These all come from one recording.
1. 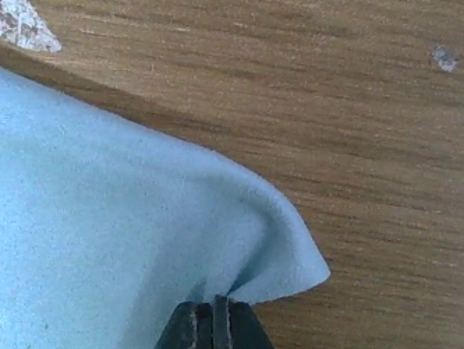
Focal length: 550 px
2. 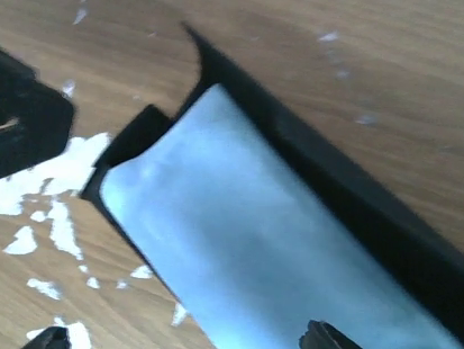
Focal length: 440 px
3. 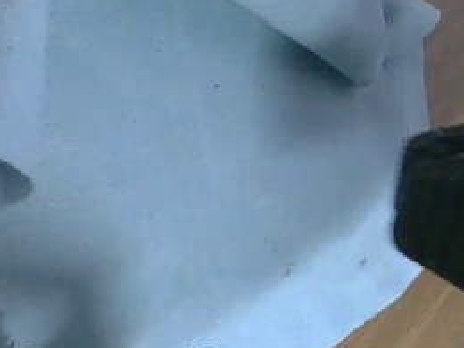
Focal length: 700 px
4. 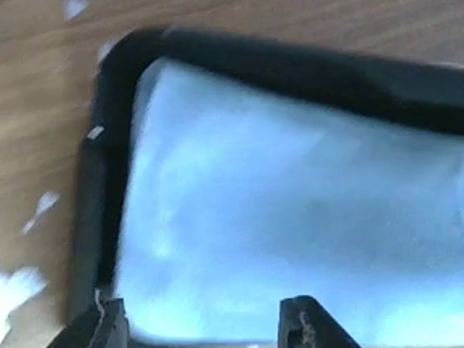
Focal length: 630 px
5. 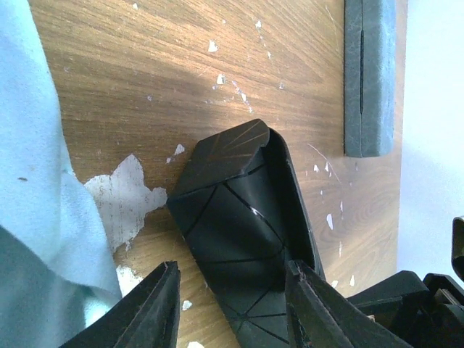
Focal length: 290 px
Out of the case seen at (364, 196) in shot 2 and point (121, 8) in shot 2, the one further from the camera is point (121, 8) in shot 2.
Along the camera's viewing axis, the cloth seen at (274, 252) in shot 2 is 16.4 cm out.
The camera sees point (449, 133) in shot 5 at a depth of 57.7 cm.
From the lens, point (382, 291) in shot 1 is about 9.6 cm away.
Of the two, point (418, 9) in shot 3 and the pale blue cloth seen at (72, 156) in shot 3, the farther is point (418, 9) in shot 3.
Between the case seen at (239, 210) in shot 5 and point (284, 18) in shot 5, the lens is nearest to the case seen at (239, 210) in shot 5.
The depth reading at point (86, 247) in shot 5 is 7.0 cm.
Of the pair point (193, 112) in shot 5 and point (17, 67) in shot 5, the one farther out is point (193, 112) in shot 5.
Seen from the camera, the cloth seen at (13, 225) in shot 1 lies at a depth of 9.1 cm.
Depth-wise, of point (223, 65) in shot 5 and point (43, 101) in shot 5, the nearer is point (43, 101) in shot 5.
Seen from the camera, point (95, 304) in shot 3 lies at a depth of 10.2 cm.
